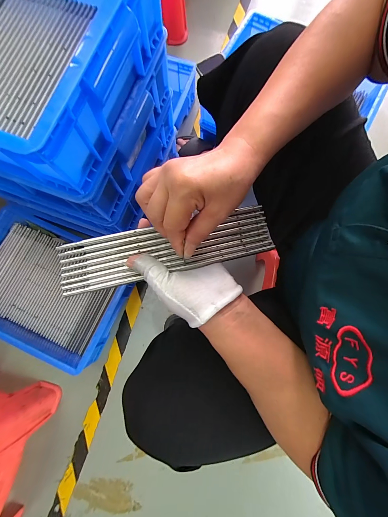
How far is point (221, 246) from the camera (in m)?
0.276
